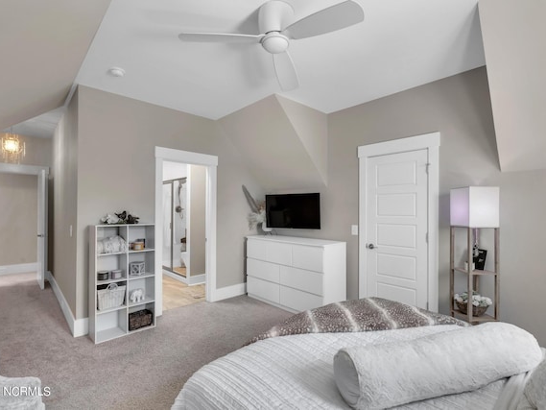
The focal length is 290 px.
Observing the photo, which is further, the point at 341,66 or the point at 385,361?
the point at 341,66

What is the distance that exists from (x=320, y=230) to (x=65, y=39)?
3.31m

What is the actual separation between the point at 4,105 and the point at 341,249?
12.7 ft

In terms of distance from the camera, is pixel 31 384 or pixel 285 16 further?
pixel 285 16

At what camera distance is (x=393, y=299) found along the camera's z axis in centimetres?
329

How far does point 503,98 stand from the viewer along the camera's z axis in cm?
225

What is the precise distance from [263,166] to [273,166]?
21cm

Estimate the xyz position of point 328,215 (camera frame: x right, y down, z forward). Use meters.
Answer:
(0.76, 0.14, 3.95)

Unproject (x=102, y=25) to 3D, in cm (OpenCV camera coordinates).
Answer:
(-121, -127, 206)

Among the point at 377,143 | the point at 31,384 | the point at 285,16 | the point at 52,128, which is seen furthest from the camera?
the point at 52,128

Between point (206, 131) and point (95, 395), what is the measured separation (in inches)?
125

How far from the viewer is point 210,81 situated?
9.66ft

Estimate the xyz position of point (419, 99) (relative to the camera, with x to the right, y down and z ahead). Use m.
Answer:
(1.55, -1.11, 3.08)

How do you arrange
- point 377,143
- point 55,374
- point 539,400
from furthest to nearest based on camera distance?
point 377,143
point 55,374
point 539,400

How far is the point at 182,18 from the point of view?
2.00m

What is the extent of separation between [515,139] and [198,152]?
342 centimetres

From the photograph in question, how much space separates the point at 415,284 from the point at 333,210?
1.31m

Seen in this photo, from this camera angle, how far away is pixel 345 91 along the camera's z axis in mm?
3225

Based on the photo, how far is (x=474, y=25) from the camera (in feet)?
6.76

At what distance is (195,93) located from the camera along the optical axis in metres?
3.26

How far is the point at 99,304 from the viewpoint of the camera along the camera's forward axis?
9.65 ft

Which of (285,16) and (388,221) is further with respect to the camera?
(388,221)

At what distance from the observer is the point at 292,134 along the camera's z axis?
3648 mm
